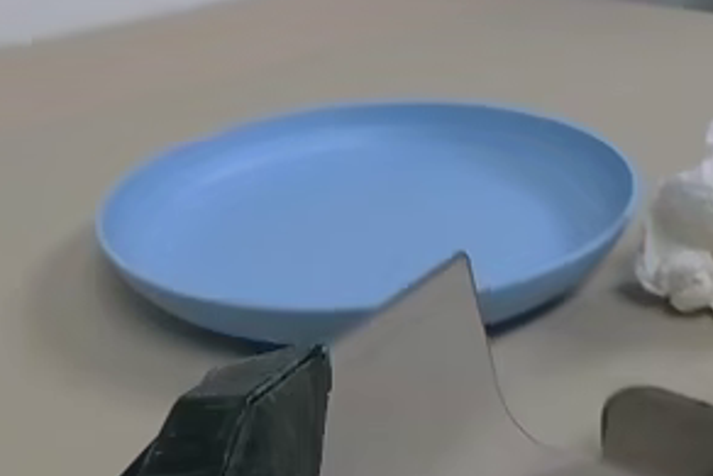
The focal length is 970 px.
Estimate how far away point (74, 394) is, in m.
0.27
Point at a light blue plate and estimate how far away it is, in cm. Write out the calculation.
Pixel: (272, 233)
Edge pixels: (101, 245), (636, 193)
Apparent span = sqrt((636 - 101)^2 + (245 - 193)^2) = 538 px
Real span ≈ 18.0 cm
Distance = focal length * real span / apparent span = 970 * 18.0 / 538 = 32.5 cm
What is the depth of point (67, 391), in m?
0.27
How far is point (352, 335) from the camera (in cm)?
20.2
